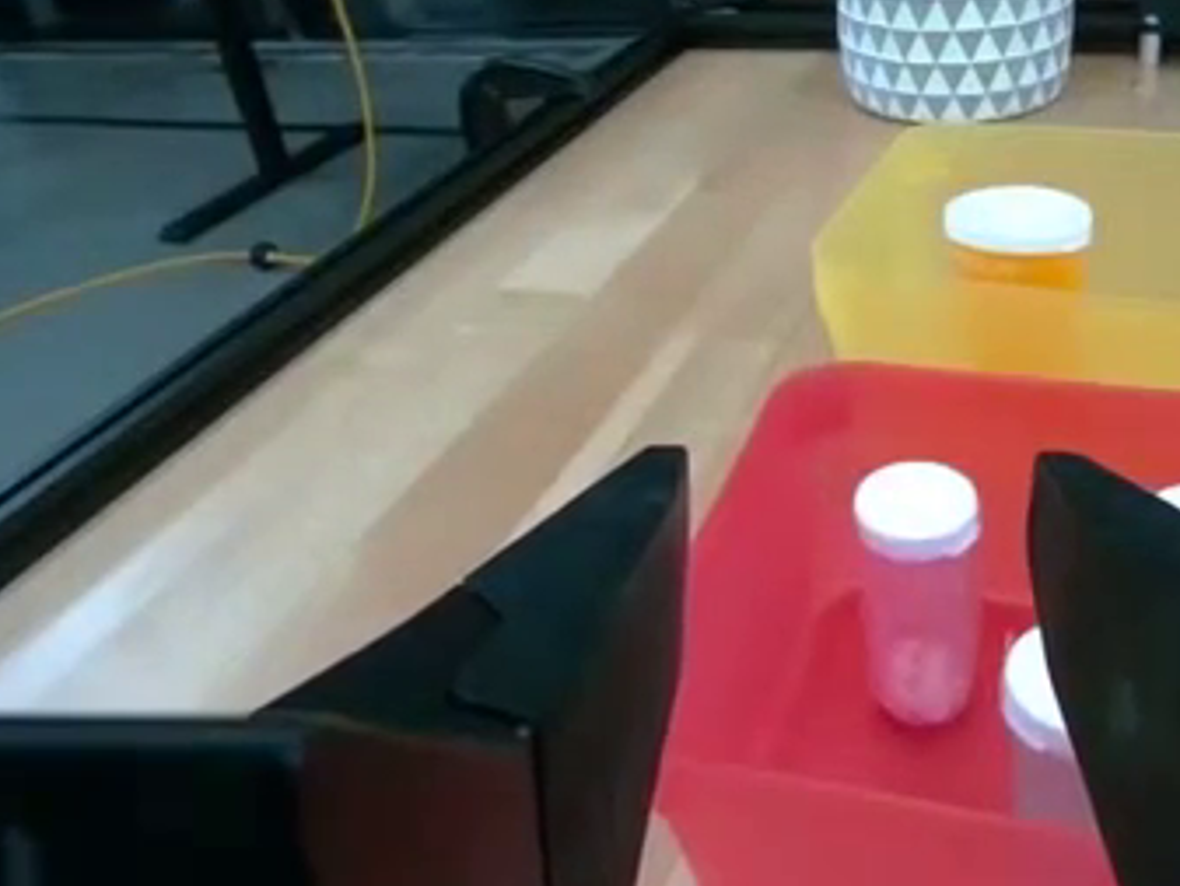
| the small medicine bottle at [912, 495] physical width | 2.5 cm |
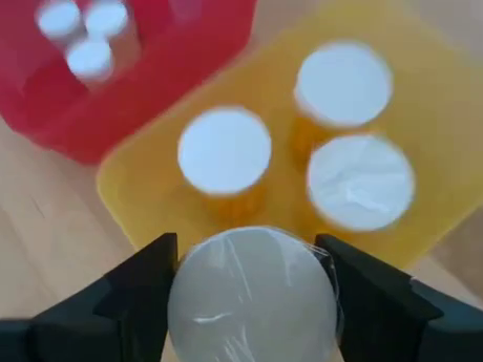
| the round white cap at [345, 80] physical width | 4.5 cm |
